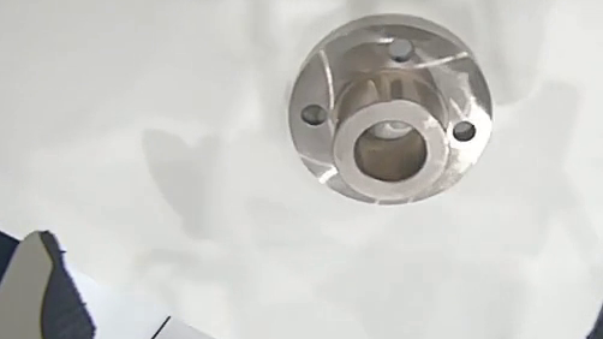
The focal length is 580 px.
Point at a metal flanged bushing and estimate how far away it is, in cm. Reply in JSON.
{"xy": [392, 99], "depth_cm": 14.1}
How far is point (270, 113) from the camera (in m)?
0.168
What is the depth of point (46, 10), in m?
0.152
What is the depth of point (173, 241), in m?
0.199
